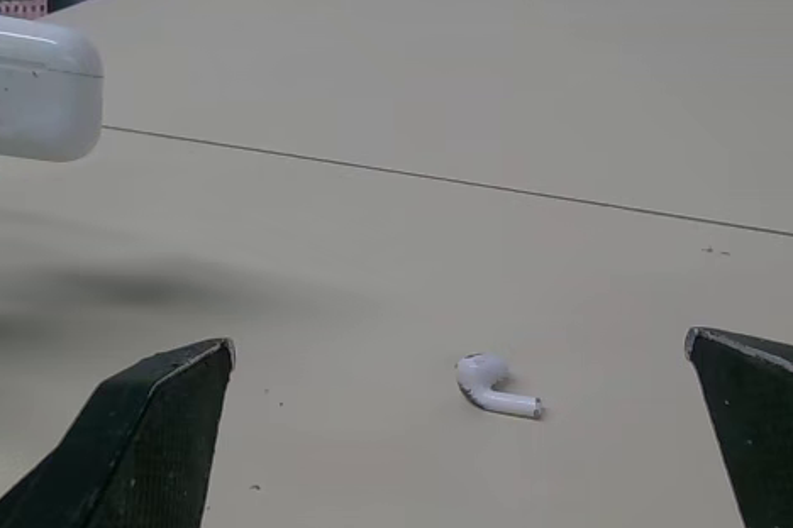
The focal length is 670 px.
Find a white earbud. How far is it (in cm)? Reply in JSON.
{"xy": [482, 371], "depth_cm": 21.4}
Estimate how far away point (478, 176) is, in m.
0.336
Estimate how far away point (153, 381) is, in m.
0.076
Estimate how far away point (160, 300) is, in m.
0.273
